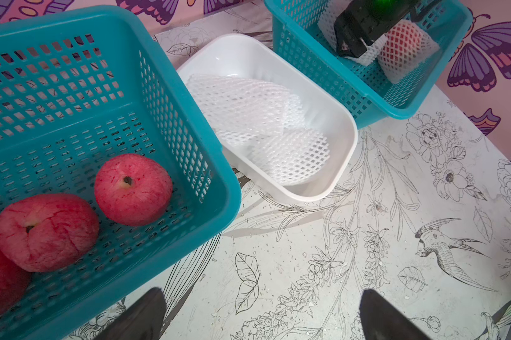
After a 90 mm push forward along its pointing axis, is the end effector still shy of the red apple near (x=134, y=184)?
yes

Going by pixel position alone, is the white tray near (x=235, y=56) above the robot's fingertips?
Yes.

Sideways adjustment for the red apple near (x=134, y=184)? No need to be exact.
I'd say 128 mm left.

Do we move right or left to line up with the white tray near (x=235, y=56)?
I'd say left.

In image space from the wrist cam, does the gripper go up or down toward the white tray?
Go up to aim at the white tray.

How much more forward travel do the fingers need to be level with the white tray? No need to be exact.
316 mm more.

